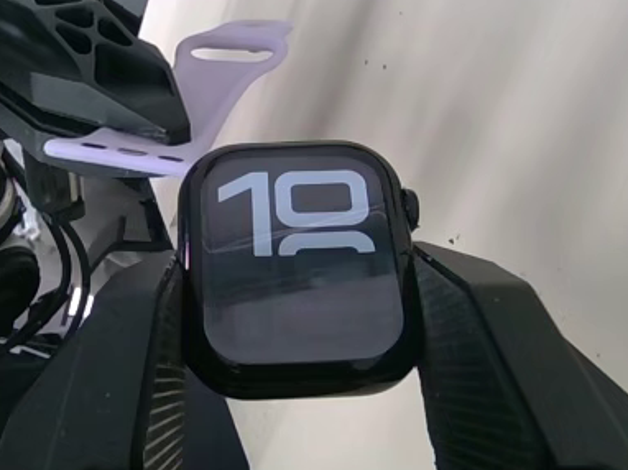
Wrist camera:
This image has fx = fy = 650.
Taking depth into account, the strap at (196, 104) and the watch at (300, 258) are 4.7 centimeters apart.
The width of the watch at (300, 258) is 3.3 centimeters.
